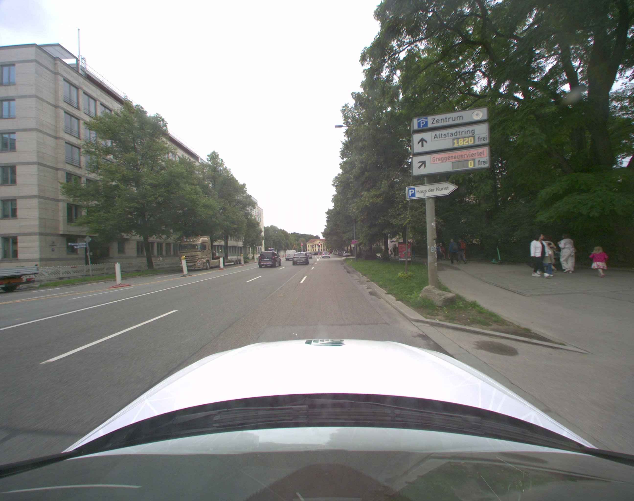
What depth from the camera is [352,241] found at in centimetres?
2477

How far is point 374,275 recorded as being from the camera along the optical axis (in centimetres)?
1268

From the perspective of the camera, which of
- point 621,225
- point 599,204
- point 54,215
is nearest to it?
point 599,204

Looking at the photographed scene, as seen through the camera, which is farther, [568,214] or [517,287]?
[568,214]

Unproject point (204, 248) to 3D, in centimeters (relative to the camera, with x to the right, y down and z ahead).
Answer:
(-1288, -9, 2602)

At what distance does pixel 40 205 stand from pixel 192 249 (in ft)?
42.6

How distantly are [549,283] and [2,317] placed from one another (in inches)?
642

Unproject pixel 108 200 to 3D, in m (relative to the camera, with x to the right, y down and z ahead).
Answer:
(-19.74, -4.42, 22.03)

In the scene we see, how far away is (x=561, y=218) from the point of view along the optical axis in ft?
35.2

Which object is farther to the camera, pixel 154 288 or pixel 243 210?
pixel 243 210

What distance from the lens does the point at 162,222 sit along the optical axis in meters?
25.3

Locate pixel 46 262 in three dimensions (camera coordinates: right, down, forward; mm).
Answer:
(-25211, 1251, 21744)

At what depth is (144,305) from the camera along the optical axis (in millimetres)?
7038

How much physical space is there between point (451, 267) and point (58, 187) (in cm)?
3537

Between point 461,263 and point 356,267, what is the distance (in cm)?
764

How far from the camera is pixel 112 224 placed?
66.7ft

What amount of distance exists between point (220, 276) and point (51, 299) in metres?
7.52

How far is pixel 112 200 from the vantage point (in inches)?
910

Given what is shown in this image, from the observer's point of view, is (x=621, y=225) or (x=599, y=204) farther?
(x=621, y=225)

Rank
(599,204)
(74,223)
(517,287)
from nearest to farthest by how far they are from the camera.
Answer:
(517,287), (599,204), (74,223)

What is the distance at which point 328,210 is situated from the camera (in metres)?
33.7

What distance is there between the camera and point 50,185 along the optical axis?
879 inches

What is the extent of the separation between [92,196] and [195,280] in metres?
16.9
